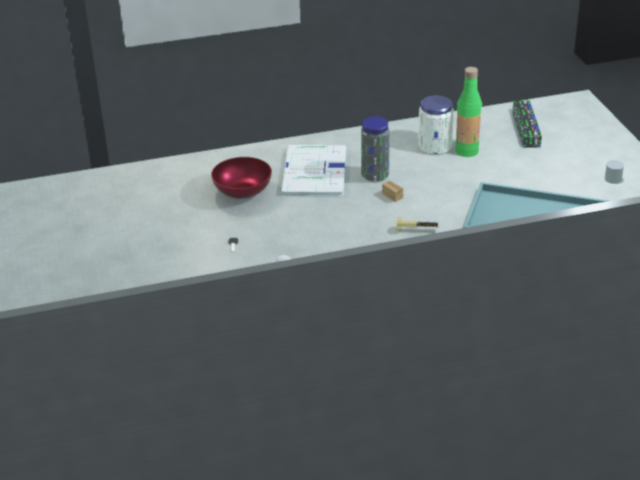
- Work out how far the jar at x=375, y=149 is from the camera's viewpoint. In centimeters, please. Roughly is fine. Answer in JSON.
- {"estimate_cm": 280}
- Report the point-to-point distance between the bottle at x=468, y=117 and the bolt at x=414, y=224. In centimeters, please. Roughly is fine. Answer in JSON.
- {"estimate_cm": 37}
- Need the farther of the spot at x=248, y=162 and the spot at x=470, y=407 from the camera. Answer in JSON.
- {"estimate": "spot at x=248, y=162"}
